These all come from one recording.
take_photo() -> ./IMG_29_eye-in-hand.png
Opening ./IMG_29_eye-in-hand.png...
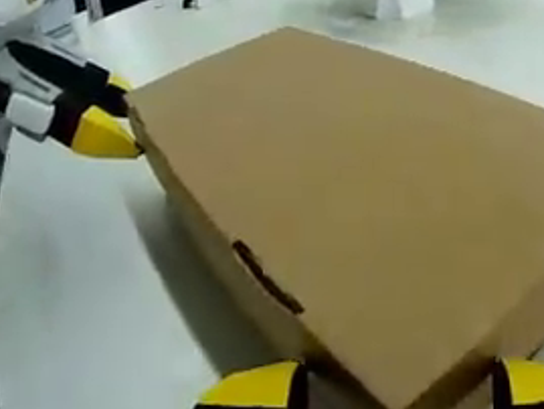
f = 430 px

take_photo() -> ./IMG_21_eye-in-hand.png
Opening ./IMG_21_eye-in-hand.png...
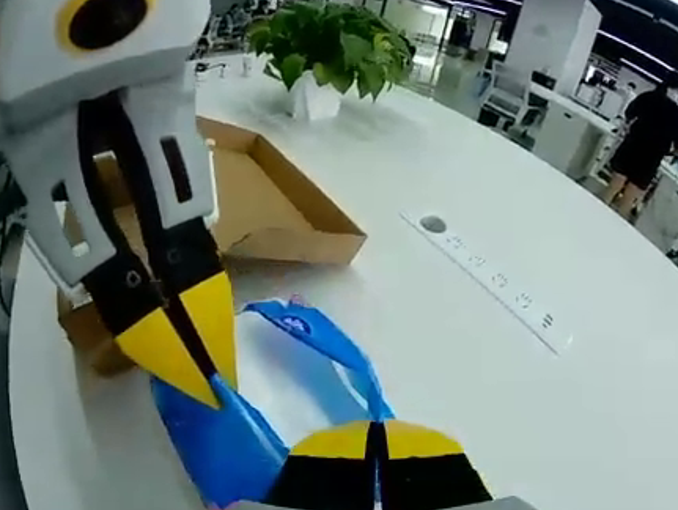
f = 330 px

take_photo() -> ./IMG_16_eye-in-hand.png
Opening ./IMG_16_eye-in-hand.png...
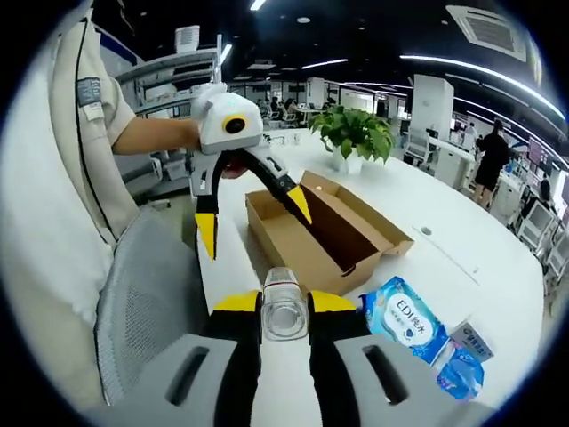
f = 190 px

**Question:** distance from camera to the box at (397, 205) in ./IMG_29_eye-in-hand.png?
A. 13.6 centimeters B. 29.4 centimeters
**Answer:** A

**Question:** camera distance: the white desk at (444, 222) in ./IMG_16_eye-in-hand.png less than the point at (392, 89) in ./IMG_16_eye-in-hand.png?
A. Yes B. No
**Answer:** A

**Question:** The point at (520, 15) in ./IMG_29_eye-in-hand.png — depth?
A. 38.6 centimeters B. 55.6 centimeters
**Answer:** B

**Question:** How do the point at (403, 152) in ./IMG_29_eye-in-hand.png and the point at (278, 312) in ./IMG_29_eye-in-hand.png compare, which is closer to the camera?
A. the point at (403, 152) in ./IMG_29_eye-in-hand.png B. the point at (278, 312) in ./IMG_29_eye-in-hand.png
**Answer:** B

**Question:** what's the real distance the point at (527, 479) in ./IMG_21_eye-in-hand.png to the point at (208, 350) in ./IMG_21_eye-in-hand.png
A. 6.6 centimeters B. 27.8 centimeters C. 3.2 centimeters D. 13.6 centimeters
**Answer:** B

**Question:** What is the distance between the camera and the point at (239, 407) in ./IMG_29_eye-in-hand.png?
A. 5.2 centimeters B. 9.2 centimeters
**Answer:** B

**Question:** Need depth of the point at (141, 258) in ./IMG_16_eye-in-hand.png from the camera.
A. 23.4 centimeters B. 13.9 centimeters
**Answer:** A

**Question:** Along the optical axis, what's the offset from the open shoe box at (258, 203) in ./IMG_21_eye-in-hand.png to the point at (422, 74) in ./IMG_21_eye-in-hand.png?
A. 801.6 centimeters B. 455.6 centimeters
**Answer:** B

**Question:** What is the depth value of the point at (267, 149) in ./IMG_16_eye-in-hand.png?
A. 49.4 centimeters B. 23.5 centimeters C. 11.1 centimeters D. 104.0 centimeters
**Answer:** B

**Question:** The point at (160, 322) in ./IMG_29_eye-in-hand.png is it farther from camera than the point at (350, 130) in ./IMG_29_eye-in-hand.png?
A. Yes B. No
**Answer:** A

